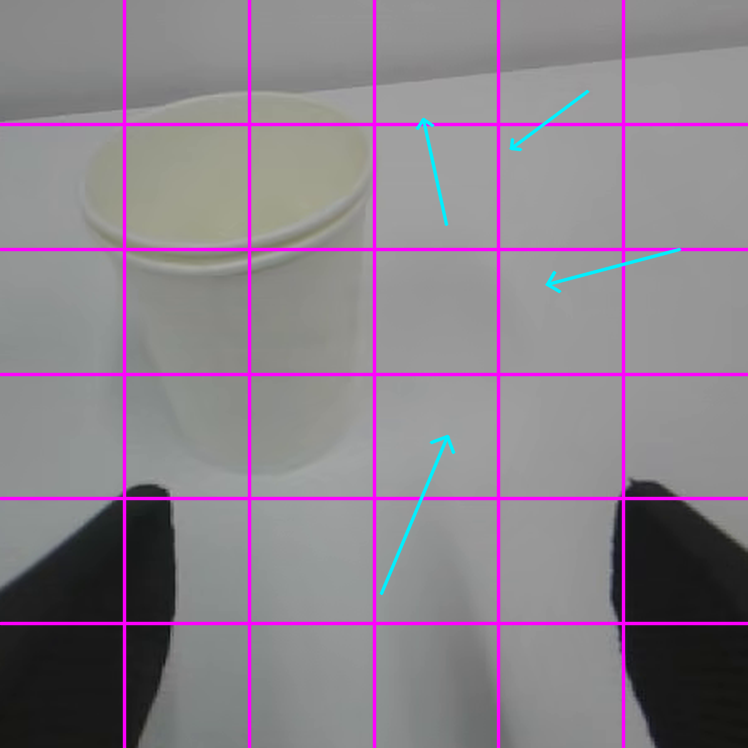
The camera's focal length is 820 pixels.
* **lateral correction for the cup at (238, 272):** left
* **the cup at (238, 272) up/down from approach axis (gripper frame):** up 19mm
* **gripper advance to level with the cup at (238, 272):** 72mm
